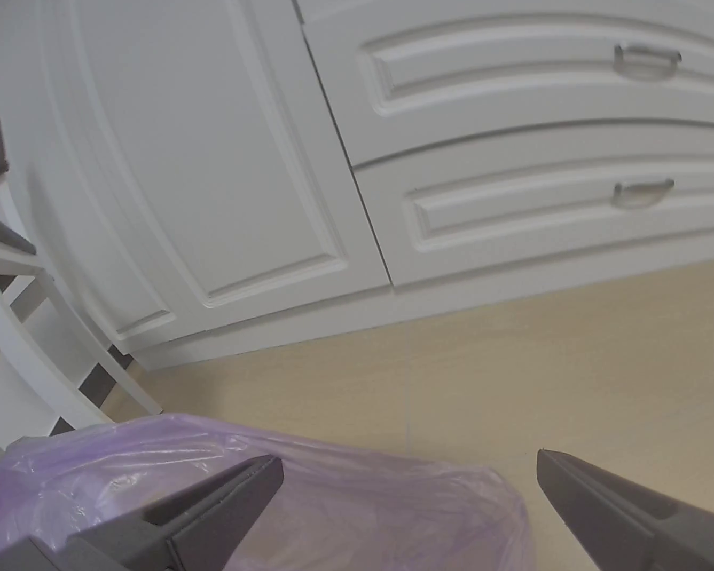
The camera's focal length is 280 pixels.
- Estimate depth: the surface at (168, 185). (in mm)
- about 384 millimeters
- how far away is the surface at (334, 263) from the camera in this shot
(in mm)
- about 421 millimeters
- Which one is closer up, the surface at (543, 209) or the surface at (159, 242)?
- the surface at (543, 209)
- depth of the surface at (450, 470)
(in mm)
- about 233 millimeters
